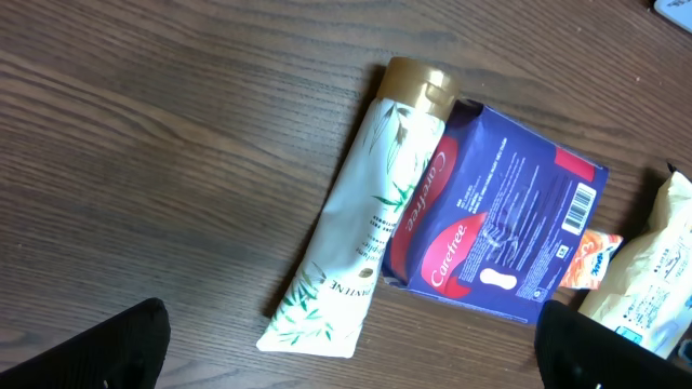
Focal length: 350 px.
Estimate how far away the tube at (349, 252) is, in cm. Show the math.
Real size ≈ 20.6 cm
Opposite edges: (302, 353), (436, 69)
Apparent size = sqrt((436 - 302)^2 + (353 - 69)^2) = 314 px
Depth = focal length * real size / apparent size = 350 * 20.6 / 314 = 23.0 cm
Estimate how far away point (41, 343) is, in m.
0.223
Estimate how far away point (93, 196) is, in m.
0.213
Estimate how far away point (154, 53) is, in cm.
20.5
